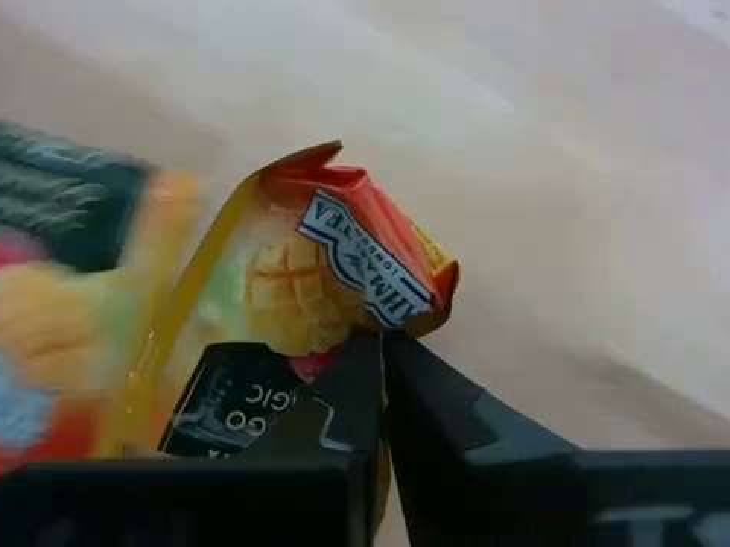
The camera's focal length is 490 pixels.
Could you estimate how far the orange sachet located at (336, 249) is from the camera?
A: 6.5 centimetres
B: 4.1 centimetres
C: 16.2 centimetres
D: 10.3 centimetres
-> D
How much distance separates the camera from pixel (209, 63)?
A: 11.8 centimetres
B: 4.2 centimetres
C: 7.0 centimetres
D: 19.8 centimetres
-> A
How much is the distance from the orange sachet located at (336, 249) to pixel (209, 63)?
A: 24.9 centimetres
B: 5.8 centimetres
C: 12.1 centimetres
D: 2.8 centimetres
-> B
Pixel (723, 224) nearer to the lens than pixel (95, 480)?
A: Yes
B: No
-> B
What's the camera's distance to pixel (73, 417)?
A: 68.4 centimetres
B: 35.9 centimetres
C: 9.9 centimetres
D: 18.8 centimetres
-> C
